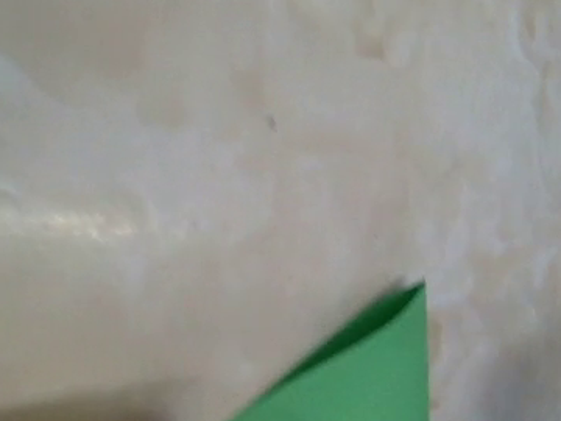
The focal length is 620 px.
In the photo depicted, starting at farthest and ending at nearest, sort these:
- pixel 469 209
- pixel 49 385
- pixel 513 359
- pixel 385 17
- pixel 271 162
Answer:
1. pixel 513 359
2. pixel 469 209
3. pixel 385 17
4. pixel 271 162
5. pixel 49 385

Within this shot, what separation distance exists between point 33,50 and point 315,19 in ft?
0.186

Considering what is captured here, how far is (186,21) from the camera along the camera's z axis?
8.8 centimetres

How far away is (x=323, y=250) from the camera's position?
0.395 feet

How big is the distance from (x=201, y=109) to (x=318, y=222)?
3.7 cm

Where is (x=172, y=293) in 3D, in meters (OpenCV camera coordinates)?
(-0.016, 0.013, 0.090)

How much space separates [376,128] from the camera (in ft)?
0.430

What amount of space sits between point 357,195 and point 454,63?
50mm

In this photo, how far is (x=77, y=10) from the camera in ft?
0.242

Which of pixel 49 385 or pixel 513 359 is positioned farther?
pixel 513 359

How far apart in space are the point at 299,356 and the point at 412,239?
0.046 m

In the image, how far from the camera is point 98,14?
0.251ft

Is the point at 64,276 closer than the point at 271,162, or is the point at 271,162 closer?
the point at 64,276

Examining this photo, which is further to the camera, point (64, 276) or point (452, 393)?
point (452, 393)

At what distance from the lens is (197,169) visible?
0.302ft

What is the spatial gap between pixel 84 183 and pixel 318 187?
5.2 cm

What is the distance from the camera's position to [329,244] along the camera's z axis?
0.122 meters

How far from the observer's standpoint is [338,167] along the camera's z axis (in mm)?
122

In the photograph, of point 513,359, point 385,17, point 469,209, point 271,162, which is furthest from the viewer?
point 513,359

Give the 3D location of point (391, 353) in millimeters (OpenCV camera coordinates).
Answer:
(24, 32, 140)

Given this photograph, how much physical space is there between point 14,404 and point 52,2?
1.94 inches

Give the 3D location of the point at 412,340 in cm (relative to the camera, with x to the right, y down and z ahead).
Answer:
(3.0, 3.0, 14.6)

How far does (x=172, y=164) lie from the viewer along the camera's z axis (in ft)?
0.290
